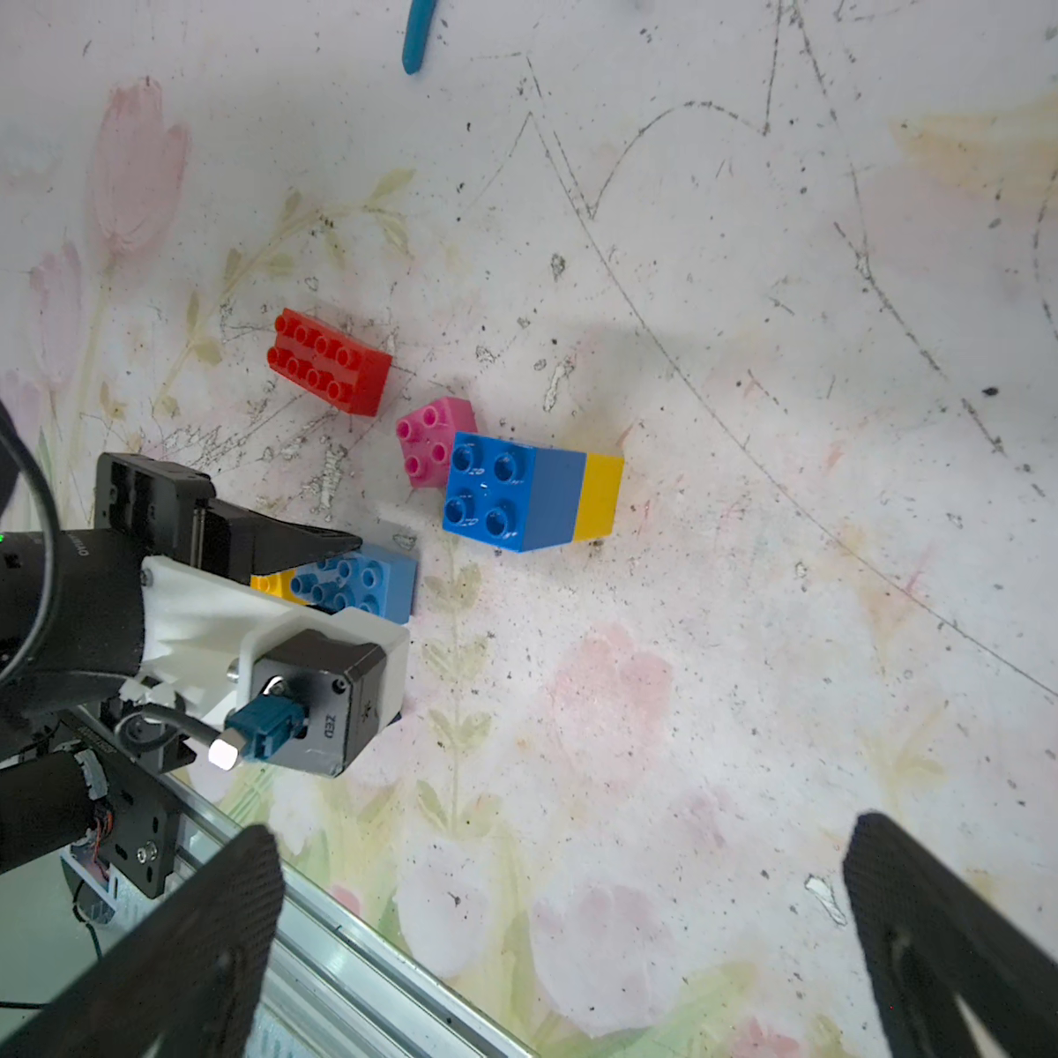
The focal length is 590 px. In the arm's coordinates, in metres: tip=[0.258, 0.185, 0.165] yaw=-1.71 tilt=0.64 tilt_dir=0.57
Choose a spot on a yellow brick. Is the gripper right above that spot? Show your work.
Yellow brick: pixel (602, 479)
Spot straight below the gripper: (730, 660)
Gap right in the image ~ -0.045 m
Gap up in the image ~ 0.066 m
Image right, in the arm's axes = (cos(yaw), sin(yaw)) = (cos(-1.71), sin(-1.71)) = (-0.139, -0.990)
Image up, in the arm's axes = (-sin(yaw), cos(yaw)) = (0.990, -0.139)
Move = gap right * image right + gap up * image up = -0.045 * (-0.139, -0.990) + 0.066 * (0.990, -0.139) = (0.072, 0.035) m
Target = tip + move = (0.258, 0.185) + (0.072, 0.035) = (0.330, 0.220) m
Distance to move = sqrt(0.072**2 + 0.035**2) = 0.080 m
Lined up (within 0.02 m)? 0.080 >= 0.02, so no
